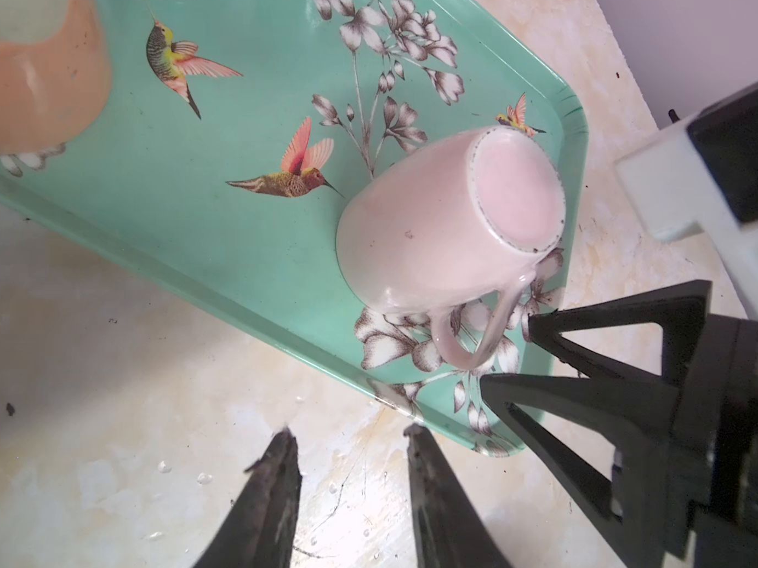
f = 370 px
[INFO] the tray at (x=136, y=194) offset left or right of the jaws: 0.11 m to the left
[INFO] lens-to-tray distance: 0.19 m
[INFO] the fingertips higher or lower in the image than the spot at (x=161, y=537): higher
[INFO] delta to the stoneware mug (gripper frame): 0.04 m to the right / 0.02 m up / 0.07 m forward
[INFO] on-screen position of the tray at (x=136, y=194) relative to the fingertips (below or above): above
